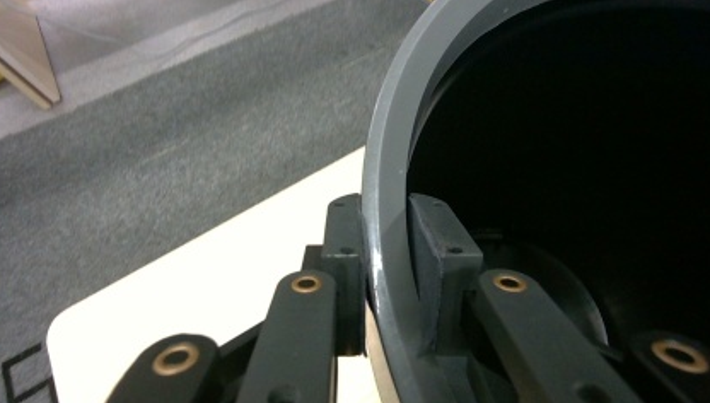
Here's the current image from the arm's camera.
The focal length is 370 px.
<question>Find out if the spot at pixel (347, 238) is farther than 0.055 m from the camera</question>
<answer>yes</answer>
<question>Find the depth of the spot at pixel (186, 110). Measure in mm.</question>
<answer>1297 mm</answer>
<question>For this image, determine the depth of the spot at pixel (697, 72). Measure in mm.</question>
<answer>175 mm</answer>
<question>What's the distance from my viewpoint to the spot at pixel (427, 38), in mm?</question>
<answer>120 mm</answer>
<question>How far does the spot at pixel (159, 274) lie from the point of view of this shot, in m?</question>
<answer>0.387 m</answer>
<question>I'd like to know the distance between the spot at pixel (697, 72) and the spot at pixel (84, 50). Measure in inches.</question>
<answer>72.7 in</answer>
